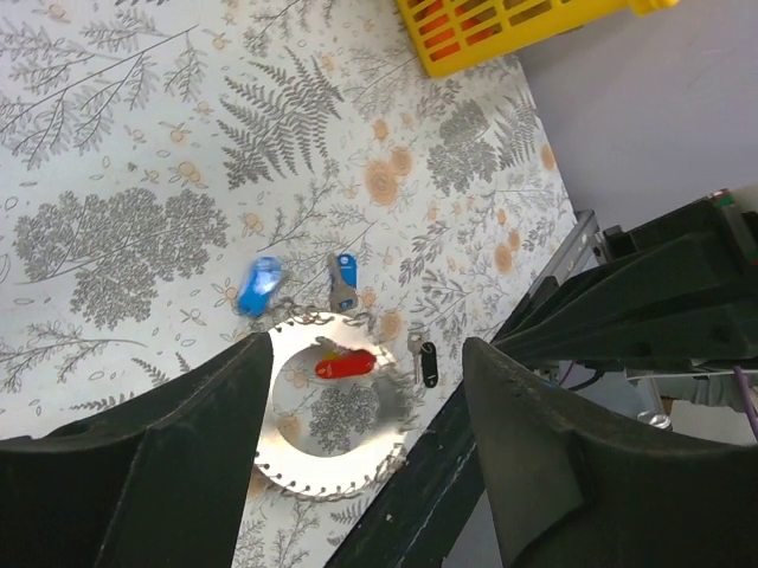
If an object sitting exactly at the photo's centre swapped places with the blue tag at pixel (264, 277), which way would that object move, right or left?
Left.
Reading the camera's view from left to right, is the gripper reached before the blue tag at pixel (264, 277)?
No.
